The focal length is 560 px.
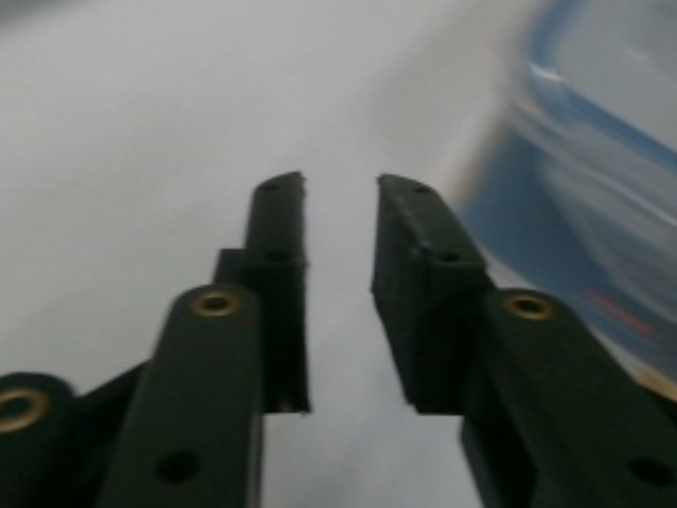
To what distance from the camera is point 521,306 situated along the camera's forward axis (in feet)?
0.259

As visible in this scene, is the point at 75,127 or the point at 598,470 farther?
the point at 75,127

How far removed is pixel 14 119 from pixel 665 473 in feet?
0.609

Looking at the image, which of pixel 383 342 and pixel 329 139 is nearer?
pixel 383 342

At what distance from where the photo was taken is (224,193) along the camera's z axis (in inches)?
6.68

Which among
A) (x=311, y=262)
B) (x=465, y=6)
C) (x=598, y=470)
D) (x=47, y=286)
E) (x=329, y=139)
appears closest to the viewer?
(x=598, y=470)

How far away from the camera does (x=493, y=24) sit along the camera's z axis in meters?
0.239

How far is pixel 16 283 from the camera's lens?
14.3 centimetres

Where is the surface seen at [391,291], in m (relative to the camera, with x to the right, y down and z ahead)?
(0.009, 0.007, 0.102)

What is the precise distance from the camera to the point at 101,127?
0.566ft

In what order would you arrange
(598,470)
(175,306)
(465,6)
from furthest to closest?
(465,6)
(175,306)
(598,470)

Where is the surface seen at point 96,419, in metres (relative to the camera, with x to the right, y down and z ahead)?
(-0.030, 0.020, 0.067)

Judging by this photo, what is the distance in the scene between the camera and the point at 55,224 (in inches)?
6.03

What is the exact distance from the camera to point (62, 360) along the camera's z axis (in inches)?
5.36

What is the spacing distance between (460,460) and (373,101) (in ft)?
0.405

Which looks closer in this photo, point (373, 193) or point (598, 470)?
point (598, 470)

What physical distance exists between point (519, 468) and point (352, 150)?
5.33 inches

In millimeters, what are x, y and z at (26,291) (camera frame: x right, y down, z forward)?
(-83, 10, 142)

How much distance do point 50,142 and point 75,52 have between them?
40 millimetres

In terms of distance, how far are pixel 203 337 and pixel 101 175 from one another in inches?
4.52

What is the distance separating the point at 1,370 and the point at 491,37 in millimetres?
215

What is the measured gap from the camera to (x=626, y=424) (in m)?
0.058

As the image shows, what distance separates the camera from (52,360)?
5.34 inches
